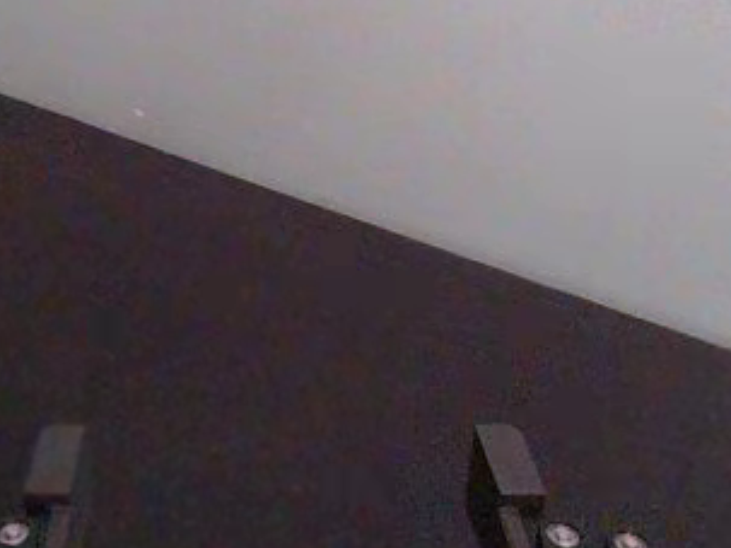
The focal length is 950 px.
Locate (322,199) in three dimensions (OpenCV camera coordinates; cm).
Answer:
(-2.1, -3.6, 45.1)

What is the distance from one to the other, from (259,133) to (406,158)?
0.07 metres

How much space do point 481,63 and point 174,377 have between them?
17.8 centimetres

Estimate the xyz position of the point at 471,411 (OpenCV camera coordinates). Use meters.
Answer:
(0.037, 0.048, 0.357)

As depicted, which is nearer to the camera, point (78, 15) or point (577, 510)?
point (577, 510)

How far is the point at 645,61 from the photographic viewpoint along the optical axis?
375 millimetres

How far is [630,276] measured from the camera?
1.403 feet

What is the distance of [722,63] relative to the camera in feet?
1.21

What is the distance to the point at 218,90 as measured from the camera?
434mm

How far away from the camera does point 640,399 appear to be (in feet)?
1.25

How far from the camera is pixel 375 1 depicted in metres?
0.39

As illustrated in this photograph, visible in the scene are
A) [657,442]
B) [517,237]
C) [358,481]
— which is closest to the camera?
[358,481]

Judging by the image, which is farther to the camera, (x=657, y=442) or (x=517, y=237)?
(x=517, y=237)

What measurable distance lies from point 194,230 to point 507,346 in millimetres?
136

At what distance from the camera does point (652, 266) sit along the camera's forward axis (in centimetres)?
42.2

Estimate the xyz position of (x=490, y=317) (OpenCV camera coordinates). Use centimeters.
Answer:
(4.9, 1.6, 39.9)

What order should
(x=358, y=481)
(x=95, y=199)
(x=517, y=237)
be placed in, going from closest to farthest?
(x=358, y=481) → (x=95, y=199) → (x=517, y=237)

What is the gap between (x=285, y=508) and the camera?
1.009 ft

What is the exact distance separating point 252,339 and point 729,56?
0.21m

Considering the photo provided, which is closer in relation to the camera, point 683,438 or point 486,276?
point 683,438

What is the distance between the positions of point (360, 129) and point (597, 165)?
0.10 metres

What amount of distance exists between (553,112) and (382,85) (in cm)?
7.2

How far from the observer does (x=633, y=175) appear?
0.40 m
